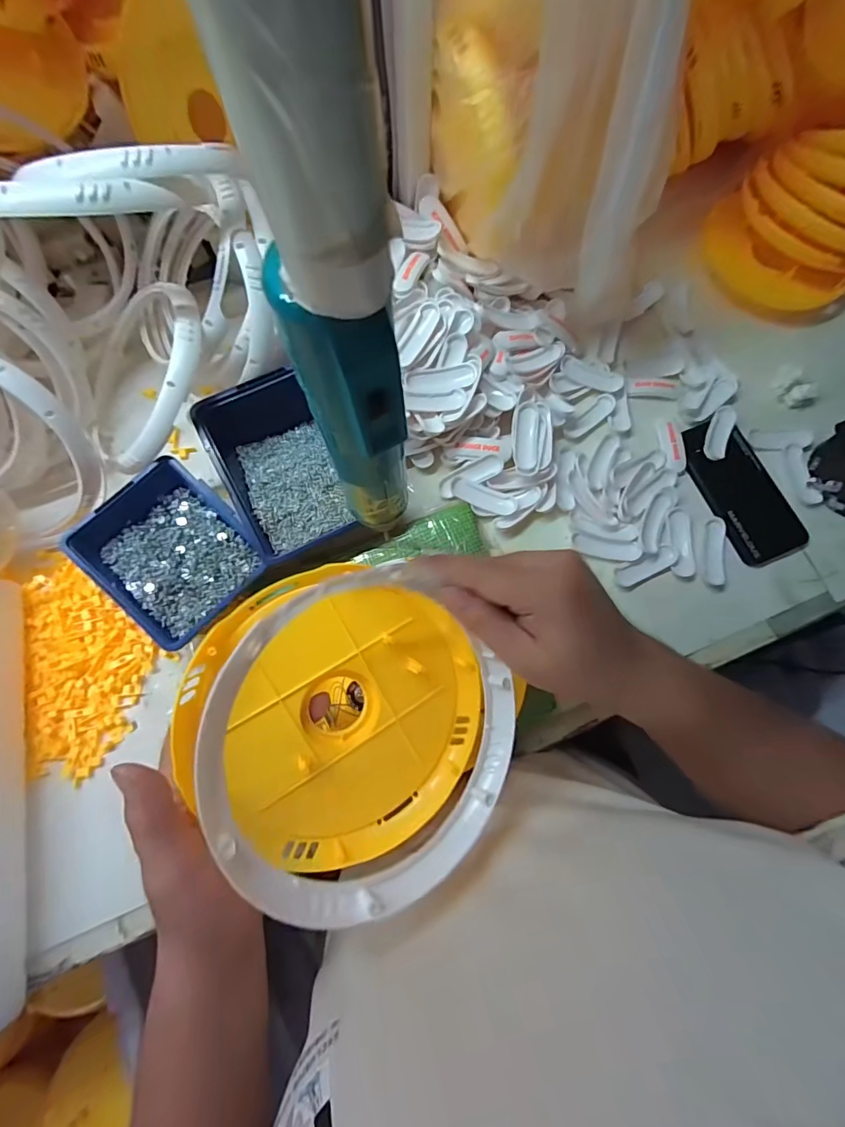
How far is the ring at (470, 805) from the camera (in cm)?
25.1
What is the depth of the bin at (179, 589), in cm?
41.4
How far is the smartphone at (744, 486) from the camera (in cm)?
47.1
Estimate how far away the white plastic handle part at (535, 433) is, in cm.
46.4
